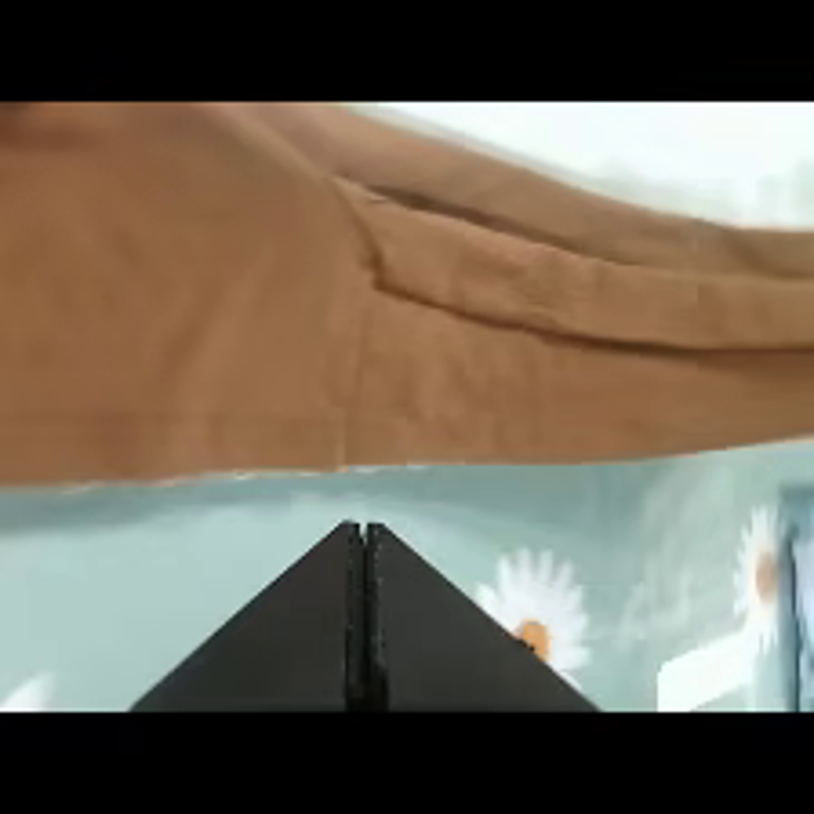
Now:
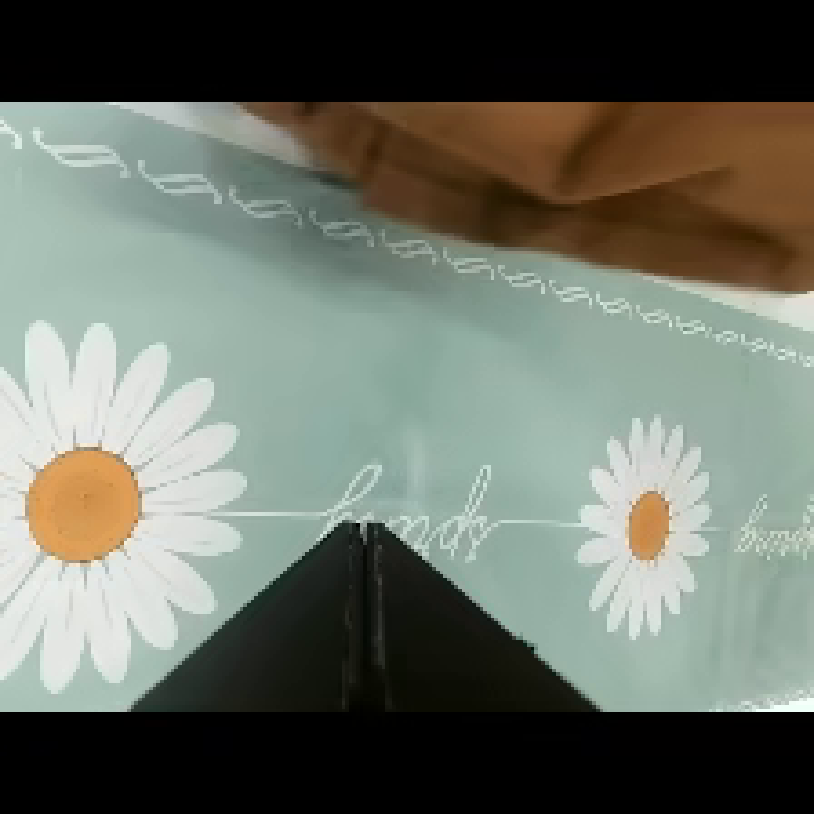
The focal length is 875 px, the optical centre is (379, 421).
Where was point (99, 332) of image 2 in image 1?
out of view
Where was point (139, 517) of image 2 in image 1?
out of view
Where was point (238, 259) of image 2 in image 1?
[55, 547]
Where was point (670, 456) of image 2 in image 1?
[544, 582]
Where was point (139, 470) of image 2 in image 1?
out of view
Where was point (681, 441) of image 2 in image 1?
[553, 565]
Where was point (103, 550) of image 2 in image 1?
out of view
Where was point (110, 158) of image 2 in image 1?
out of view
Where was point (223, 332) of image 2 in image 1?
[50, 626]
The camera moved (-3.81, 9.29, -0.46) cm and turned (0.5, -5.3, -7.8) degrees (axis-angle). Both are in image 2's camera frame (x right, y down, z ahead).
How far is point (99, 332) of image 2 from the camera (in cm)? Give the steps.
In image 1: out of view, so can't triangulate
Depth by eye ≈ 29.0 cm
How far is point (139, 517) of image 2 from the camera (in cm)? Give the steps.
In image 1: out of view, so can't triangulate
Depth by eye ≈ 30.2 cm
